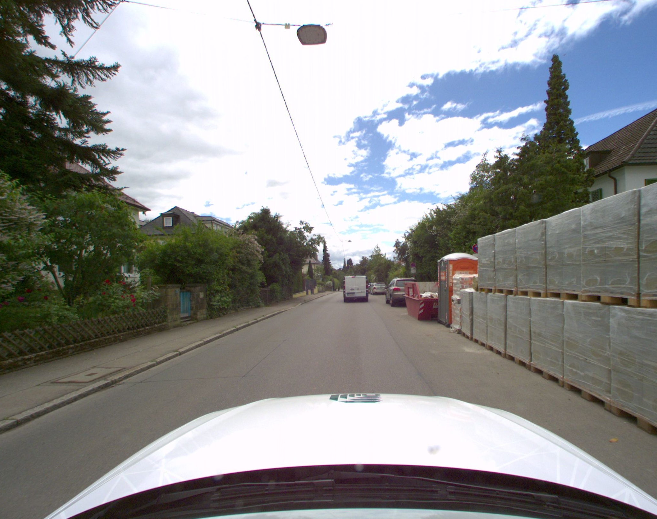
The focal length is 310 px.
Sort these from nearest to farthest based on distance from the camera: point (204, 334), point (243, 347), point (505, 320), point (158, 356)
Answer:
point (505, 320) → point (158, 356) → point (243, 347) → point (204, 334)

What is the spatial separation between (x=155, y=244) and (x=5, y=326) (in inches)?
232

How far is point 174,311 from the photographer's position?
10.5 meters

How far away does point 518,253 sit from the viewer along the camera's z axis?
5.31 metres

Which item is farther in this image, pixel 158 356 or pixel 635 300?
pixel 158 356

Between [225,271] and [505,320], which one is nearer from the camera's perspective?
[505,320]

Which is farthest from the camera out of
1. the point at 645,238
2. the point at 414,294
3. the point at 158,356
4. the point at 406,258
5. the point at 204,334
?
the point at 406,258

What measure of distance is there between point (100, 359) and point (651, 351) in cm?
851

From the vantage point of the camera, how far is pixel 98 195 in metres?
9.42

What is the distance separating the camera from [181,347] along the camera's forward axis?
300 inches

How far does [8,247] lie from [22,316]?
252cm

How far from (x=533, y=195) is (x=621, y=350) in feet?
38.2

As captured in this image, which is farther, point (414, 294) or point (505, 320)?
point (414, 294)

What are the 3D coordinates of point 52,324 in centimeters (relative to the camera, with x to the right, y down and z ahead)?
(-572, 135, 686)

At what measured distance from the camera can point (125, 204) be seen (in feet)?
29.8

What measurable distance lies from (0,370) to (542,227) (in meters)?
9.07

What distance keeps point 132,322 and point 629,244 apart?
10295 millimetres

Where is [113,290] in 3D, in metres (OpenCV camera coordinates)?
(-5.61, 0.82, 8.56)

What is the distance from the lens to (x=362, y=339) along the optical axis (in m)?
7.83

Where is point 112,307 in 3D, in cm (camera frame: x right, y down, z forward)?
(-553, 125, 838)

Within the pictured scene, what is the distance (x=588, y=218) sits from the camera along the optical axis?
3667 mm

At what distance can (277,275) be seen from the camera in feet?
77.4

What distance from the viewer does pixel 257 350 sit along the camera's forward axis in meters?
7.03
